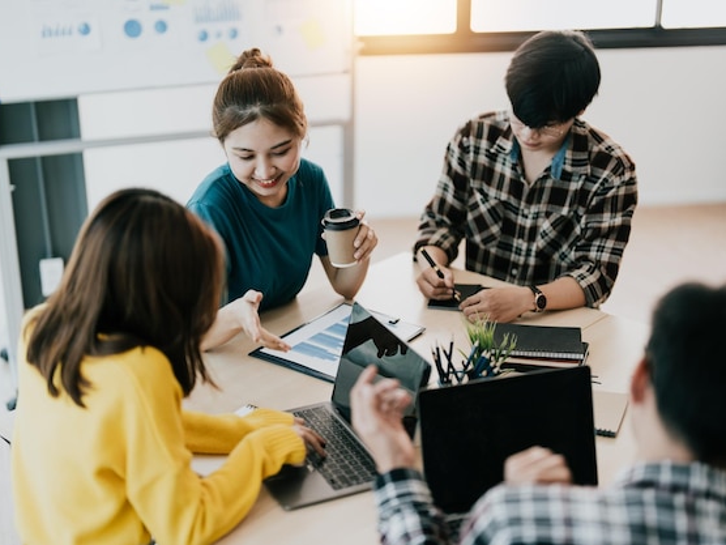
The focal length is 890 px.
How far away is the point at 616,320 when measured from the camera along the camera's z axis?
1966 mm

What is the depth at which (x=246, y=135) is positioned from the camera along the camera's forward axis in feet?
6.10

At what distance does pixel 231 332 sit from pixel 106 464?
24.3 inches

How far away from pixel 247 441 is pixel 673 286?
688 millimetres

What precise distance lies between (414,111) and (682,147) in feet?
5.05

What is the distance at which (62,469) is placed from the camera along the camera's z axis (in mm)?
1223

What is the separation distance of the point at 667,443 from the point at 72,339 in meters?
0.77

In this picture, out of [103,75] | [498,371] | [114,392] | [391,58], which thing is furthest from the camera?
[391,58]

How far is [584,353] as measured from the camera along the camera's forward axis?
177cm

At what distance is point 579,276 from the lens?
2.08 m

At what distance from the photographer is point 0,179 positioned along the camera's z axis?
290 centimetres

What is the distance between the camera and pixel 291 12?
3.21 meters

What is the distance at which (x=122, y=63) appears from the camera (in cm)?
296

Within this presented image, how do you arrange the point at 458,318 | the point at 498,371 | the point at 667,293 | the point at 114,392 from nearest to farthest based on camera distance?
the point at 667,293 < the point at 114,392 < the point at 498,371 < the point at 458,318

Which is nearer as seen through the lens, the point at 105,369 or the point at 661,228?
the point at 105,369

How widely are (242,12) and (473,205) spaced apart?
1284 mm

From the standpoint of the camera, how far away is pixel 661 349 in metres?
0.95

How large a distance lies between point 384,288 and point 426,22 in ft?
8.65

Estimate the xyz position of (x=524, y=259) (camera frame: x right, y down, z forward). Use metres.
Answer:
(0.41, -0.03, 2.28)

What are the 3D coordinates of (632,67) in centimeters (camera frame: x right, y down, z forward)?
(142, -108, 469)

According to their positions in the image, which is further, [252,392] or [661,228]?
[661,228]

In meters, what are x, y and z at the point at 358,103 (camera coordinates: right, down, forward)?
(-0.02, -0.85, 4.46)

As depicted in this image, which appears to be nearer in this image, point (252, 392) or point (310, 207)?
point (252, 392)
